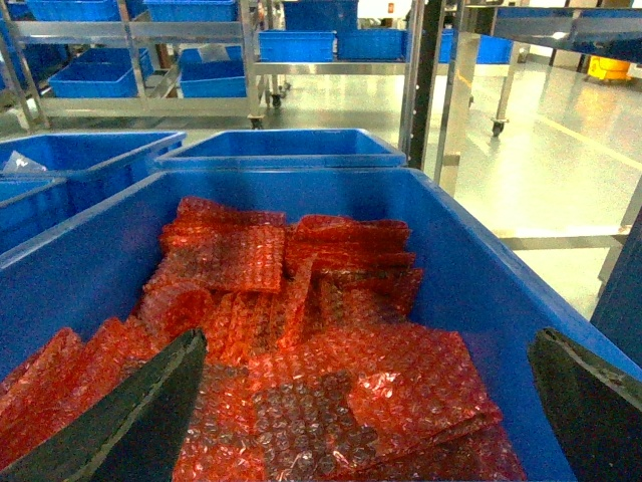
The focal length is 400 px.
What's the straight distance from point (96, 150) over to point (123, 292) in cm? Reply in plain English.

distance from point (96, 150) to point (123, 292) is roughly 70.1 cm

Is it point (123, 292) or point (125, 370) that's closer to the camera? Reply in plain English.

Comparing point (123, 292) and point (125, 370), the smaller distance from the camera belongs to point (125, 370).

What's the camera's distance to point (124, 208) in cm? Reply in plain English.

The camera is separated from point (124, 208) by 40.4 cm.

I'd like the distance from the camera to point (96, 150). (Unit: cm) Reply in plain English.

Along the camera's viewing axis, point (96, 150) is 93.9 cm out.

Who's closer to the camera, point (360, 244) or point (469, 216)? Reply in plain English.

Point (360, 244) and point (469, 216) differ in depth, and the closer of them is point (469, 216).

